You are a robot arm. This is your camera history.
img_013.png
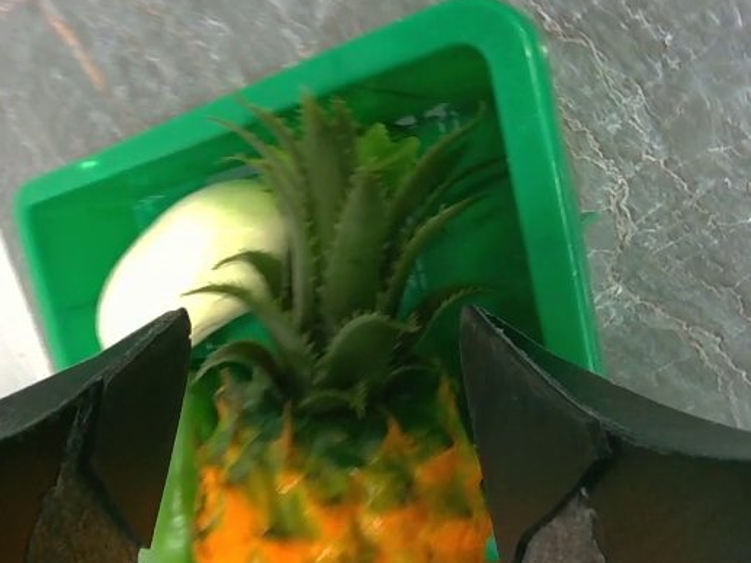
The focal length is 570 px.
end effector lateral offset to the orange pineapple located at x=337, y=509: Right by 0.3 cm
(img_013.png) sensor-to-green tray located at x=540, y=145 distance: 13.1 cm
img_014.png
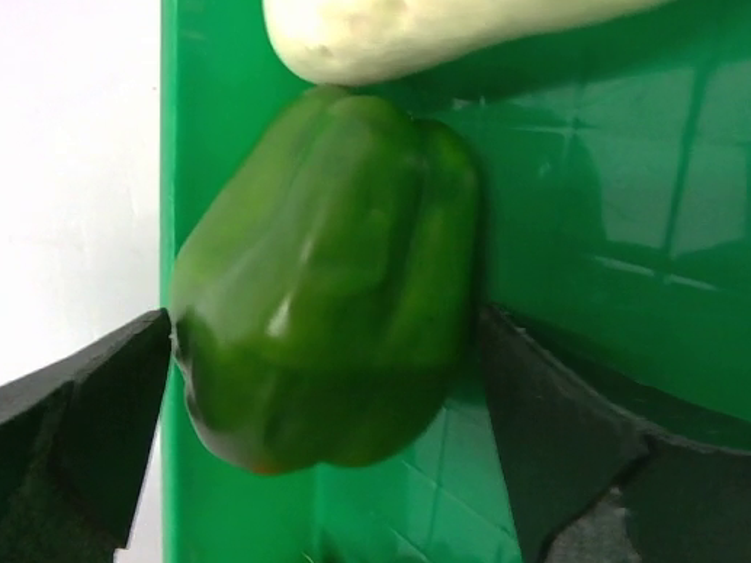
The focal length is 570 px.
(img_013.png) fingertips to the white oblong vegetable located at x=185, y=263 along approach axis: 5.2 cm
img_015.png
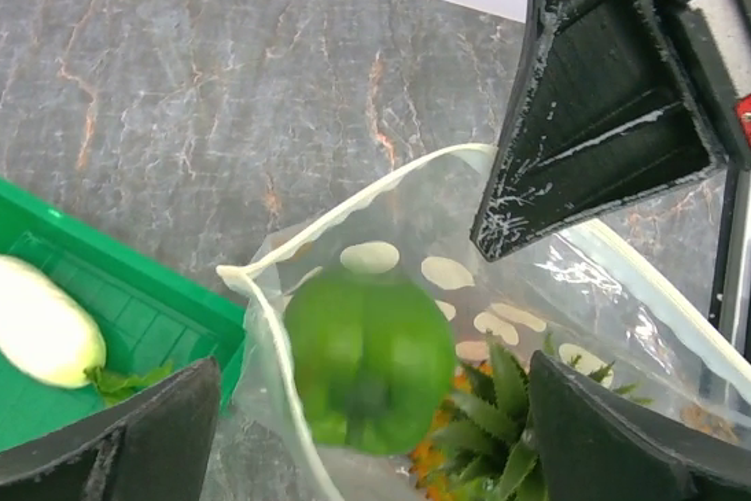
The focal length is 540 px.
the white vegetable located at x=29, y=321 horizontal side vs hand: Left
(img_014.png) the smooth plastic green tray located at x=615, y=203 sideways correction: Right by 6.3 cm
